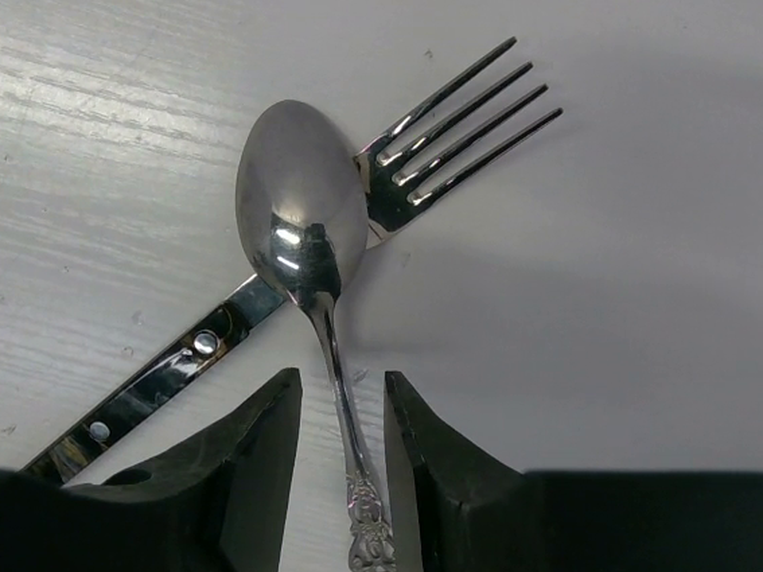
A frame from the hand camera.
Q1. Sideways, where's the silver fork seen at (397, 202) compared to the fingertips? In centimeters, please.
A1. 1.6 cm to the right, roughly.

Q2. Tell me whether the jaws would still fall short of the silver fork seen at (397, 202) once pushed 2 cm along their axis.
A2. Yep.

